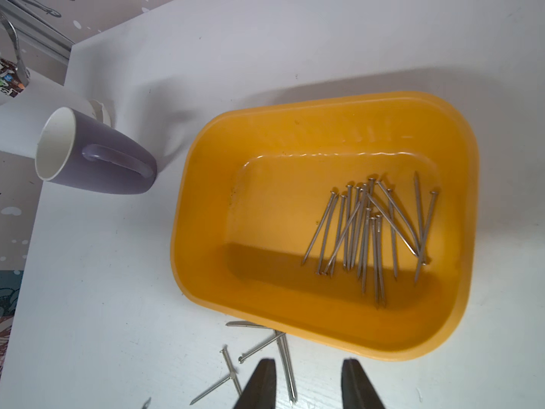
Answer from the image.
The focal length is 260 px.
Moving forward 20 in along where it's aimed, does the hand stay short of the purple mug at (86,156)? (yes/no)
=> No
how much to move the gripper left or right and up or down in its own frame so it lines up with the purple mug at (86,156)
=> Left: 23.9 cm / up: 2.7 cm
